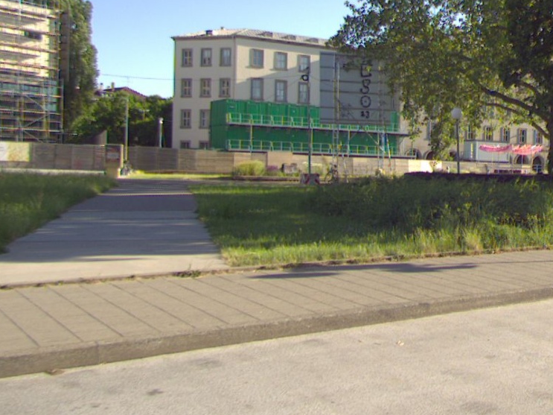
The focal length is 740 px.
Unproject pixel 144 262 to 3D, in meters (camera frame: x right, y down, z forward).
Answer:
(-1.53, 0.63, 9.54)

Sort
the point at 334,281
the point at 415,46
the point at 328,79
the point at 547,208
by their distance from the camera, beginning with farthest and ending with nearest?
1. the point at 328,79
2. the point at 415,46
3. the point at 547,208
4. the point at 334,281

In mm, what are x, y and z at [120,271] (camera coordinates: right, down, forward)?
(-1662, 677, 8813)

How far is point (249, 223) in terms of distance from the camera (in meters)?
14.1

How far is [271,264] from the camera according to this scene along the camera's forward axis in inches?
379

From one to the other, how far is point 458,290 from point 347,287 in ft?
4.01

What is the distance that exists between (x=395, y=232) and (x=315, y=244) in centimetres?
221

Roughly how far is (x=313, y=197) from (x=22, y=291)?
479 inches

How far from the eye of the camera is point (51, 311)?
704 centimetres

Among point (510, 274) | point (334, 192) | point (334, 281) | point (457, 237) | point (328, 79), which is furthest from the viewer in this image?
point (328, 79)

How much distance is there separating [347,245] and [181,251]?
7.52 feet

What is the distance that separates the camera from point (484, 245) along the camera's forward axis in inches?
453

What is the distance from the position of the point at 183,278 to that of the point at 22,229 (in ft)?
16.8

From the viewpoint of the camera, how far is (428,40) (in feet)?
125

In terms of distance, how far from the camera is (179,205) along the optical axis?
19606 millimetres

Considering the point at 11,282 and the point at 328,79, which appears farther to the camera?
the point at 328,79

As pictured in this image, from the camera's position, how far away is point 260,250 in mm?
10336

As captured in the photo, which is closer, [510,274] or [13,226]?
[510,274]

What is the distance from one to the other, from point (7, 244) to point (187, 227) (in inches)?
129

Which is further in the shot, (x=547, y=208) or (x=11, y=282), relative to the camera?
(x=547, y=208)

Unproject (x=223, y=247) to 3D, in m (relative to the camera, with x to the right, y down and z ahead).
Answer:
(-0.69, 0.54, 10.87)

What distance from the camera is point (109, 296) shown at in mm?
7663

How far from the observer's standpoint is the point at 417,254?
10.7 metres
